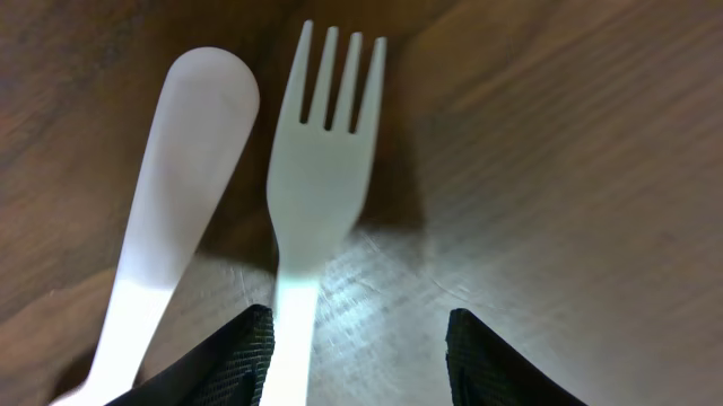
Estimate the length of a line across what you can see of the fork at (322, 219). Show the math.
Actual span ≈ 2.4 cm
Edges: (269, 209), (352, 225)
Apparent span = √((352 − 269)² + (225 − 209)²) = 85 px
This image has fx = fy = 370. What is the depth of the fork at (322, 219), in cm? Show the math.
Distance from the camera = focal length × actual span ÷ apparent span = 370 × 2.4 ÷ 85 = 10.4 cm
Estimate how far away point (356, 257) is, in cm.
10.9
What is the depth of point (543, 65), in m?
0.094
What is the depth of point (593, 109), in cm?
9.8
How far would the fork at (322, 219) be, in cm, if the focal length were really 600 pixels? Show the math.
Distance from the camera = focal length × actual span ÷ apparent span = 600 × 2.4 ÷ 85 = 16.9 cm
